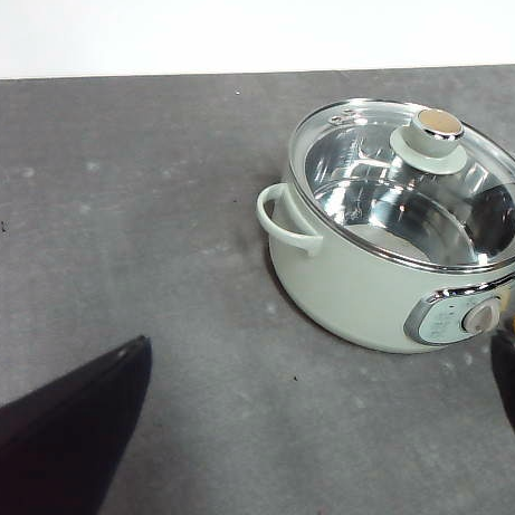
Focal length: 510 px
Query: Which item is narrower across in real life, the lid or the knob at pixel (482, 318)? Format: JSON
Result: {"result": "knob"}
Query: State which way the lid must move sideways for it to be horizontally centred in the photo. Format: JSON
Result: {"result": "left"}
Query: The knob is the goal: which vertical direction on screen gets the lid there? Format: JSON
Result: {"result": "down"}
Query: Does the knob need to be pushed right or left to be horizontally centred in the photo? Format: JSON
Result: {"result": "left"}
